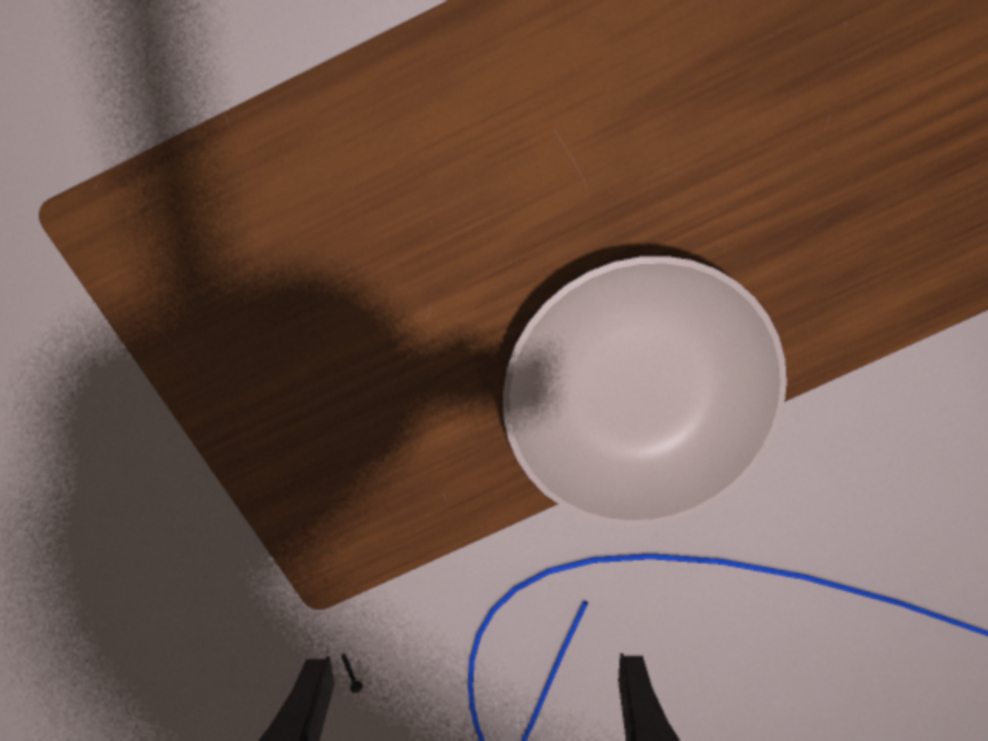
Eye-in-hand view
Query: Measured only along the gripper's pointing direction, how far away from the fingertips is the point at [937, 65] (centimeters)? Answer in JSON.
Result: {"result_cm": 26.5}
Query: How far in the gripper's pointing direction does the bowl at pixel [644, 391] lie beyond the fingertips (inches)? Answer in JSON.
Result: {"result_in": 8.9}
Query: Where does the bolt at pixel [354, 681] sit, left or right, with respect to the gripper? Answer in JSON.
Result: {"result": "left"}
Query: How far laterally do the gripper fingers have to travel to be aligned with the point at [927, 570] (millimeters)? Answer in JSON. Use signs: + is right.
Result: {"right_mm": 242}
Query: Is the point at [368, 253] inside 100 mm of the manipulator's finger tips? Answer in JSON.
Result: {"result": false}
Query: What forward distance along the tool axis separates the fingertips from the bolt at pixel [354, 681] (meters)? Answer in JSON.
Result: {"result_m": 0.189}
